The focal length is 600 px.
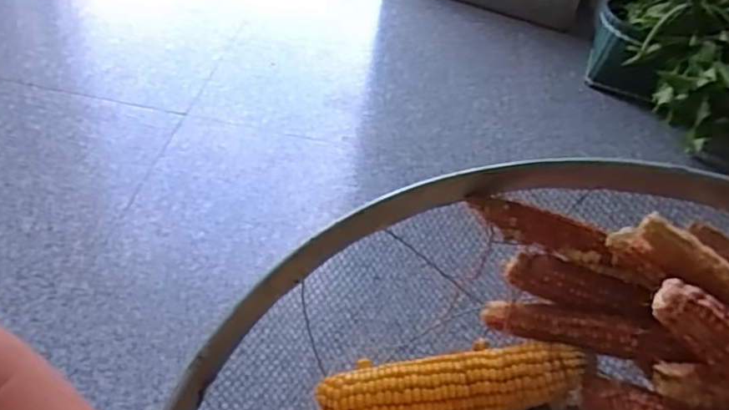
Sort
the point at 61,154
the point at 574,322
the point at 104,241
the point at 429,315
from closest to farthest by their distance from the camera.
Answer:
1. the point at 574,322
2. the point at 429,315
3. the point at 104,241
4. the point at 61,154

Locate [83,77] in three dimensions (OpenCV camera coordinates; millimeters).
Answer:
(-620, -282, 1298)

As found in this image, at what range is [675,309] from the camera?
35.6 cm

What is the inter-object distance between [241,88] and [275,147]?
9.16 inches

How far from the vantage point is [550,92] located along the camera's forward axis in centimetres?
154.0

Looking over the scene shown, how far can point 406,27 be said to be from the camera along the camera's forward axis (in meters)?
1.689

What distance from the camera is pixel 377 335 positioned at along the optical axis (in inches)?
19.24

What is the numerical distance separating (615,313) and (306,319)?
0.752 ft

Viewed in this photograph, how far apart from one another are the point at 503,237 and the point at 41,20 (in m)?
1.415

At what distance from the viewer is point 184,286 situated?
3.151ft

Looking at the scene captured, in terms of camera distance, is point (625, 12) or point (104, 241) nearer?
point (104, 241)

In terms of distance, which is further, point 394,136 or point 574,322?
point 394,136

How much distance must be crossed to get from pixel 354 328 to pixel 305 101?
96.7 cm

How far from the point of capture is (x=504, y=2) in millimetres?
1819

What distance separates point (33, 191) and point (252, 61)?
0.619 metres

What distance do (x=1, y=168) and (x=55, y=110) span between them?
188mm

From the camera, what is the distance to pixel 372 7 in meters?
1.798

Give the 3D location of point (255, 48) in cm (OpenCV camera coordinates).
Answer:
(-27.9, -40.0, 151.6)

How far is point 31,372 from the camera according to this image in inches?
12.81

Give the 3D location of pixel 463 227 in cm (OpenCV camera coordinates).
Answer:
(7.6, 1.7, 46.4)

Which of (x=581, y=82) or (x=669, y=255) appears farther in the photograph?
(x=581, y=82)

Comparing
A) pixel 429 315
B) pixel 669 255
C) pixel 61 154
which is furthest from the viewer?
pixel 61 154

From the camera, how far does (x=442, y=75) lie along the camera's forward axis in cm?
154.6
